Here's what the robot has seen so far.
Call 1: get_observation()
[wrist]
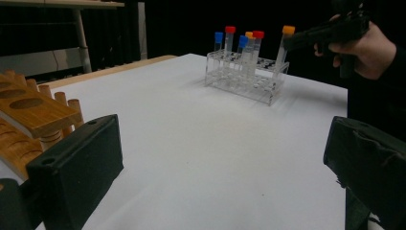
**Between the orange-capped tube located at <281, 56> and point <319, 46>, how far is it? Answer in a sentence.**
They're about 7.6cm apart.

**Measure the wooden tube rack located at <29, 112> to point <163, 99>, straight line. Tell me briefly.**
Around 24.9cm.

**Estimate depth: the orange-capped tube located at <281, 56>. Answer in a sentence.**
The depth is 41.0cm.

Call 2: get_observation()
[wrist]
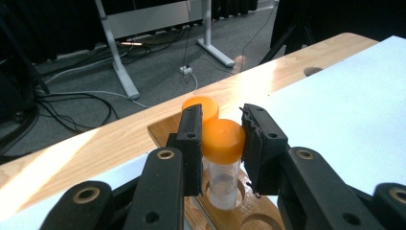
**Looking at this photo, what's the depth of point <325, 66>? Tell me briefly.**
Estimated at 41.9cm.

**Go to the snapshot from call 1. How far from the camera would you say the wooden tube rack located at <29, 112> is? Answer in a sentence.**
I'd say 15.7cm.

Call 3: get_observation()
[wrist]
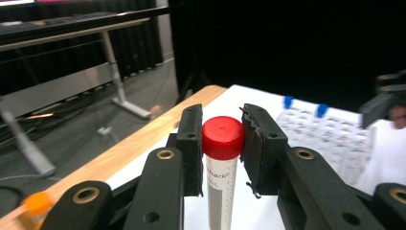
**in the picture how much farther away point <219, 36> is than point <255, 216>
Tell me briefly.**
by 103.3cm

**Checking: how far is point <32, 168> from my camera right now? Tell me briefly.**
126.2cm, roughly.

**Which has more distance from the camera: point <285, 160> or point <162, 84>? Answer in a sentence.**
It's point <162, 84>.

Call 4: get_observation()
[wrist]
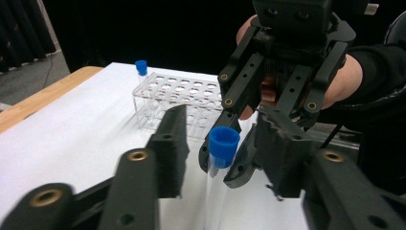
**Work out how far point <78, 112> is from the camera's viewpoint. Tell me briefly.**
Roughly 40.0cm.

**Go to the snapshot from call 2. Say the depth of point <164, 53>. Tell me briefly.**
173.7cm or so.

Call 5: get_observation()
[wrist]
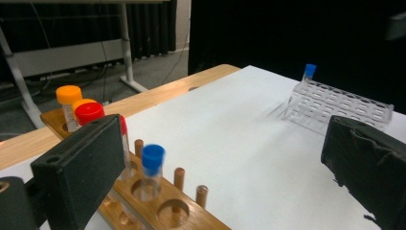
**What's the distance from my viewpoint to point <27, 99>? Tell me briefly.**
Estimated at 131.6cm.

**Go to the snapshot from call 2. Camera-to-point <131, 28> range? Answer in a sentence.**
I'd estimate 143.2cm.

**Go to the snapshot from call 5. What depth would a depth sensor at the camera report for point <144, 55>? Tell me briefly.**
Estimated at 239.4cm.

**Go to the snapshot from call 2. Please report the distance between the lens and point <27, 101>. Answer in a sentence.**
It's about 112.2cm away.

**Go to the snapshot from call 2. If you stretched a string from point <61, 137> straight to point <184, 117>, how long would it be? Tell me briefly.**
About 124.9cm, straight-line.

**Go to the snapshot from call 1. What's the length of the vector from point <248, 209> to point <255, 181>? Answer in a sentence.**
It comes to 3.9cm.

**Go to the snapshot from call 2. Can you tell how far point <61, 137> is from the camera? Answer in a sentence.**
Point <61, 137> sits about 109.2cm away.

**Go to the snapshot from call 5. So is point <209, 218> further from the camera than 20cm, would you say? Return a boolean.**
False

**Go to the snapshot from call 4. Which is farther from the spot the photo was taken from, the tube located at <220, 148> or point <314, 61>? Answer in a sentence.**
That would be point <314, 61>.

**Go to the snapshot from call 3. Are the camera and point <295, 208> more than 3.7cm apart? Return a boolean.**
True

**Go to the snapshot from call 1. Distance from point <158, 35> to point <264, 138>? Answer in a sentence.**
The distance is about 143.6cm.

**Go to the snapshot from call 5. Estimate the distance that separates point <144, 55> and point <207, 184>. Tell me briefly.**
Around 235.6cm.

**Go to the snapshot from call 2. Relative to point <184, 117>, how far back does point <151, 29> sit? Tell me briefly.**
Around 141.7cm deeper.

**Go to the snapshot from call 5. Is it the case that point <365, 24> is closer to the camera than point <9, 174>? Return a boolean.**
False

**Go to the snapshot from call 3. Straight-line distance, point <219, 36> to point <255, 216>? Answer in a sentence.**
That's roughly 122.4cm.

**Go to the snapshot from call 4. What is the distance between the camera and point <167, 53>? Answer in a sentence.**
The depth is 112.1cm.

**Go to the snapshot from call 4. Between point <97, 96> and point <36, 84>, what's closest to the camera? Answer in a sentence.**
The nearer one is point <97, 96>.

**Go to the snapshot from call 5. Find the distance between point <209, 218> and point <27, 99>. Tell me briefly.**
Around 163.1cm, point to point.

